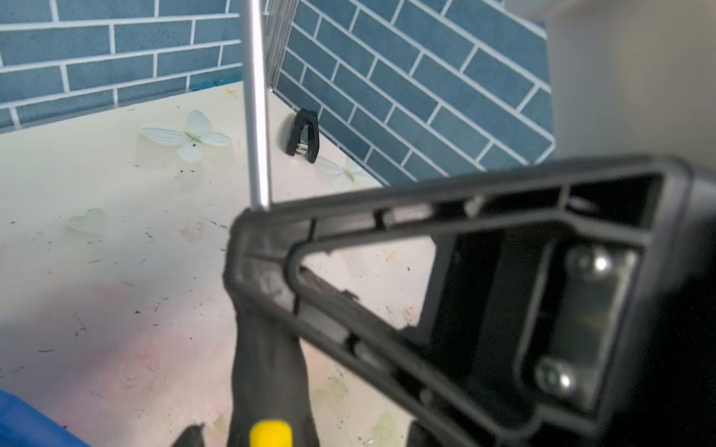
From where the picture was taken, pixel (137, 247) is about thirty-two centimetres away.
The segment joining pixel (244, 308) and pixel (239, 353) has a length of one centimetre.
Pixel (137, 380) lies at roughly twenty-five centimetres from the camera.
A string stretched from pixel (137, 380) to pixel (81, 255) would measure thirteen centimetres.
